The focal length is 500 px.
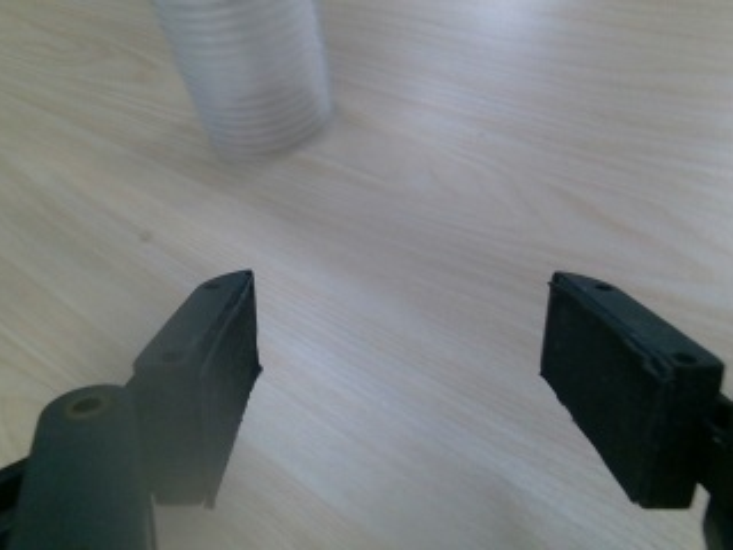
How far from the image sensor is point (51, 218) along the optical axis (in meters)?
0.236

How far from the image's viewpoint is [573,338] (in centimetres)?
9.3

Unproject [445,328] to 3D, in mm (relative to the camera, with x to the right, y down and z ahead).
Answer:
(27, 19, 173)

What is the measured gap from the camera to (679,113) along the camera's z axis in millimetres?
230

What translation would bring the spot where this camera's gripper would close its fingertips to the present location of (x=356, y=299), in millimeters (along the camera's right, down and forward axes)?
(-10, 2, 72)

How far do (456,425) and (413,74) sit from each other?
0.656 feet

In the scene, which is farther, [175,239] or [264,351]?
[175,239]

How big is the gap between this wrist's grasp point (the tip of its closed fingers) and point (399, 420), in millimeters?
57

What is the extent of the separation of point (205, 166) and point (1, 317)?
0.361ft

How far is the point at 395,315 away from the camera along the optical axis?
178 millimetres

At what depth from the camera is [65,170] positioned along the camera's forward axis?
0.848 ft

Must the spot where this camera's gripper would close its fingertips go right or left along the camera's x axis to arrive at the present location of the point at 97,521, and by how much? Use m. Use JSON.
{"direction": "left", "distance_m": 0.032}

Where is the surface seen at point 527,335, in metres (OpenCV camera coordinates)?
(0.054, 0.020, 0.167)

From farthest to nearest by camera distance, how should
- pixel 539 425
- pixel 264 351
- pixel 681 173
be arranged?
pixel 681 173 > pixel 264 351 > pixel 539 425

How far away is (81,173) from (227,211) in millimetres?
96

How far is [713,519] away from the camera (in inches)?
2.70

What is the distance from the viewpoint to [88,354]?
0.601ft

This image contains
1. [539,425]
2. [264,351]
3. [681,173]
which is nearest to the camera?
[539,425]

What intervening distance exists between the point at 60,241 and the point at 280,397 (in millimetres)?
138

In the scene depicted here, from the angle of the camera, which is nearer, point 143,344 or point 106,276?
point 143,344

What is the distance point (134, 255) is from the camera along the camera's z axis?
212 mm

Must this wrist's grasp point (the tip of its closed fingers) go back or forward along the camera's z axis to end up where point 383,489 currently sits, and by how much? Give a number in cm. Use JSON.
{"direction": "forward", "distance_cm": 2.9}

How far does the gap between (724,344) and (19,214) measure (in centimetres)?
30.0

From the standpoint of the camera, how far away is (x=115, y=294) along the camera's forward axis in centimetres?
20.0

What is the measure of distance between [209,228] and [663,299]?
179 millimetres

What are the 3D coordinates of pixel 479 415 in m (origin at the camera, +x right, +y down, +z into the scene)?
(0.034, 0.043, 0.152)
